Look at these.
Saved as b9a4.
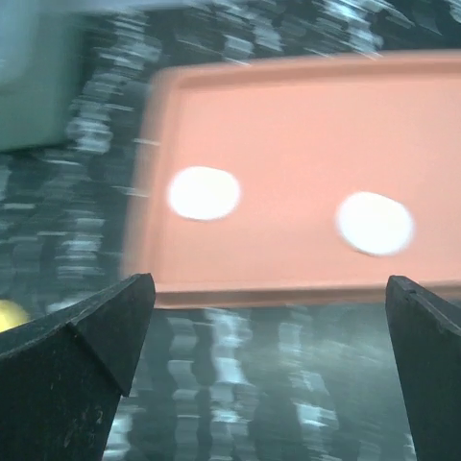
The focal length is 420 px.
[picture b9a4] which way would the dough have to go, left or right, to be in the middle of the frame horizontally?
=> left
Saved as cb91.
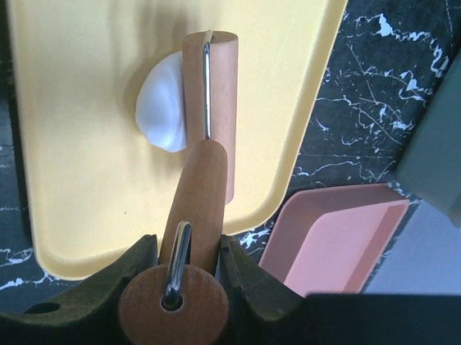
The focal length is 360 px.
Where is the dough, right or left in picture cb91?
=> left
